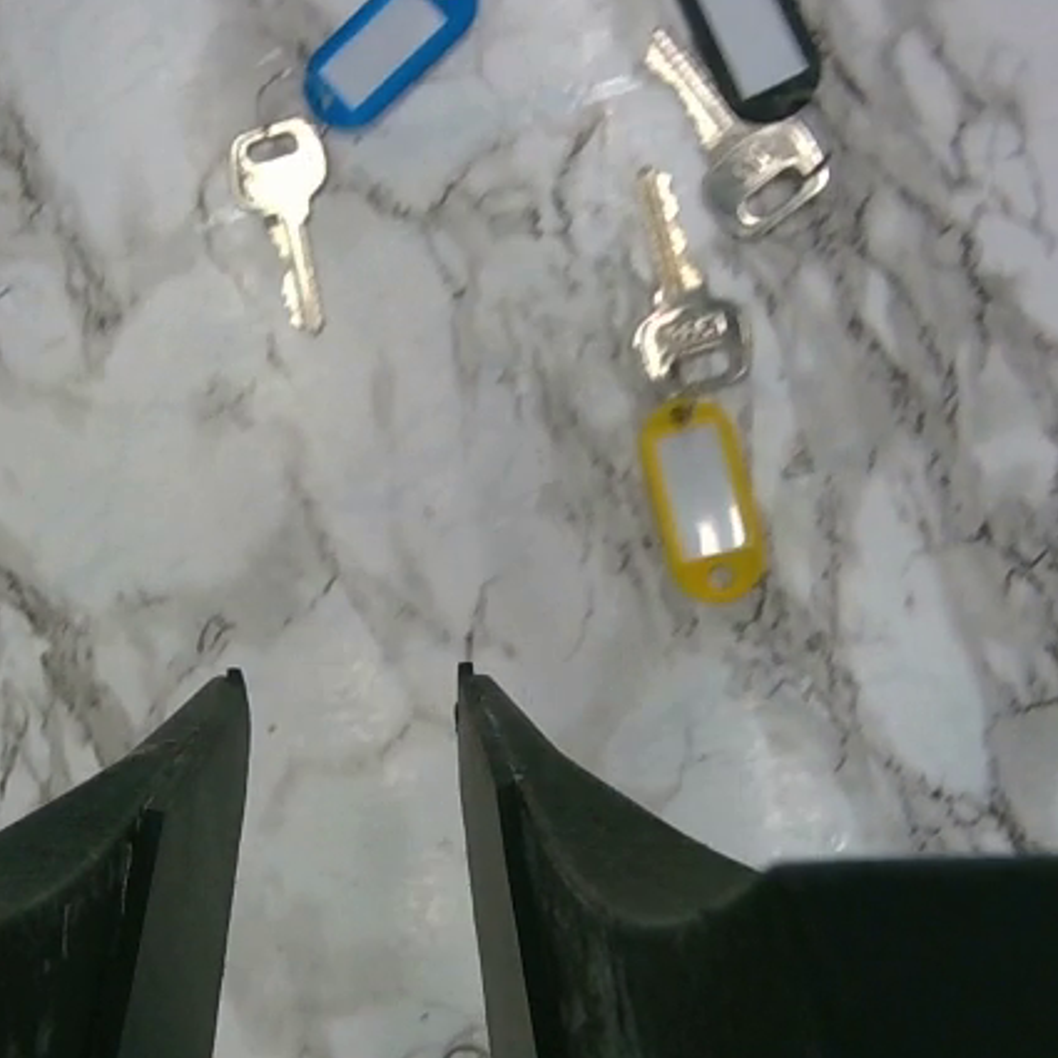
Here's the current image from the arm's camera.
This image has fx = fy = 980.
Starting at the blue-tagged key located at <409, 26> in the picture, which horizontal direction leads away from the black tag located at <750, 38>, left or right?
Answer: Left.
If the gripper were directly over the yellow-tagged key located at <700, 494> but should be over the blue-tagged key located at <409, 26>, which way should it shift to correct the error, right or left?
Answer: Left.
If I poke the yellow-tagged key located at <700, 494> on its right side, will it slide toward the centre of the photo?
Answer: Yes.
